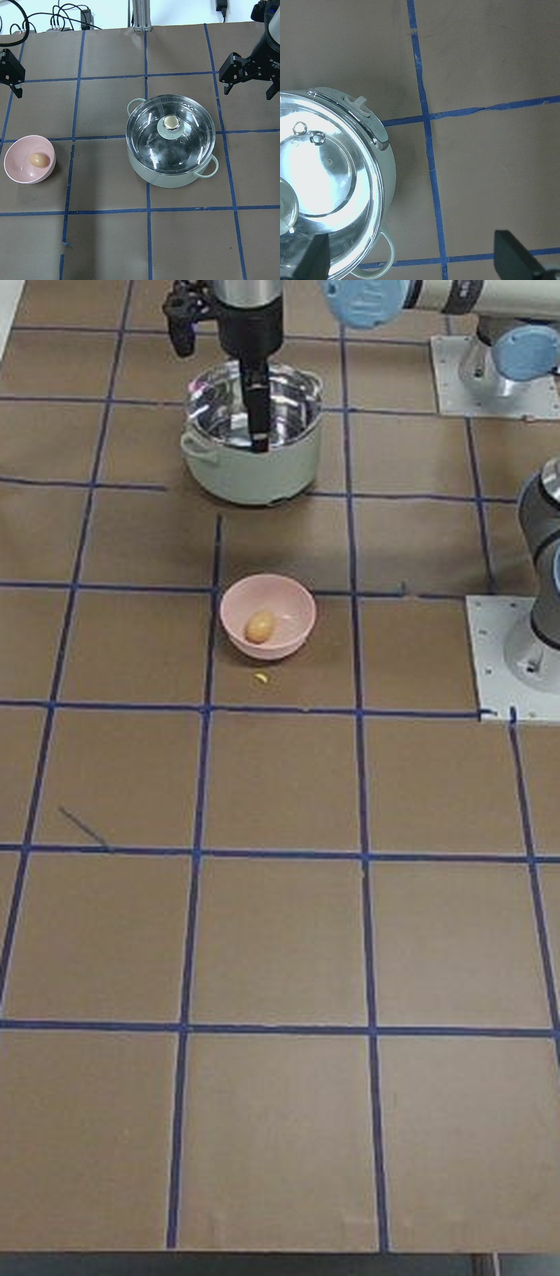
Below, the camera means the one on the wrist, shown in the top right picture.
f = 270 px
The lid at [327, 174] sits 26.3 cm from the gripper's fingertips.
